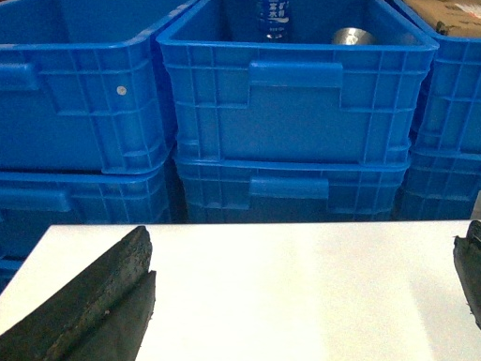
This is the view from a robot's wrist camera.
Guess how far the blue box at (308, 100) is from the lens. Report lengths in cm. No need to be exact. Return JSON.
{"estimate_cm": 44}
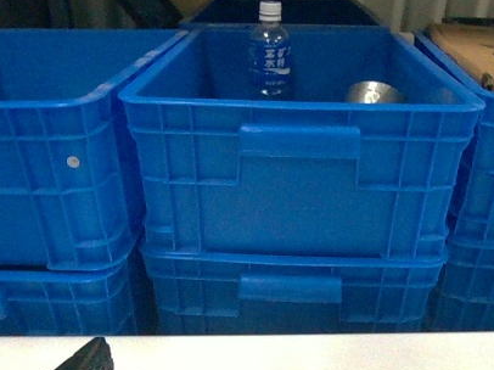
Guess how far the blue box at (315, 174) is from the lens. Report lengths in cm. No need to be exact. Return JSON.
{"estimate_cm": 44}
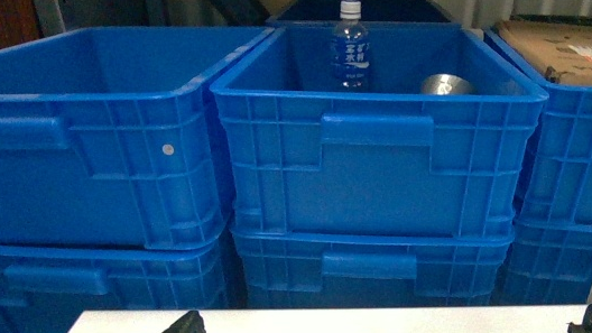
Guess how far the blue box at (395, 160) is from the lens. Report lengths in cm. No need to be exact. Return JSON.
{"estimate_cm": 44}
